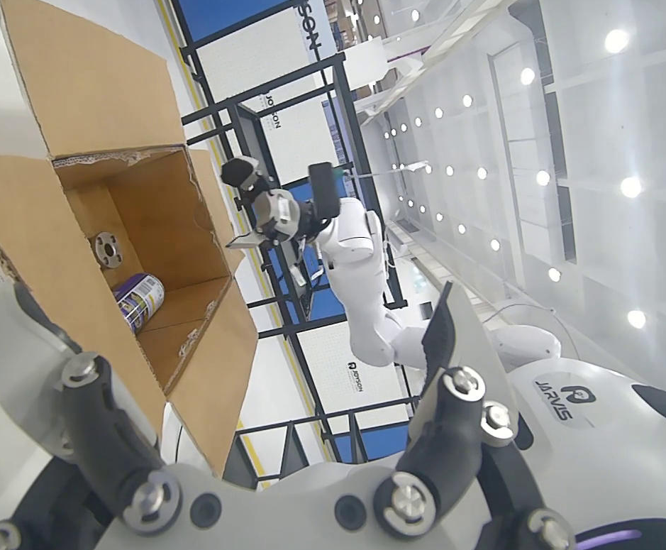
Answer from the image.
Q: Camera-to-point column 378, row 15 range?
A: 5.20 m
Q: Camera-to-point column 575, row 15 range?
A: 3.86 m
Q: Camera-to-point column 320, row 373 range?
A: 3.69 m
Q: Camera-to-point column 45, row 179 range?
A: 0.21 m
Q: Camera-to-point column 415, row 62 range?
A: 5.13 m
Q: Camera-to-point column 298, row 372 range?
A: 3.66 m
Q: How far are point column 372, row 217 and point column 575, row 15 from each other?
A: 5.01 m
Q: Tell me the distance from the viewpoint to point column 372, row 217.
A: 0.61 m
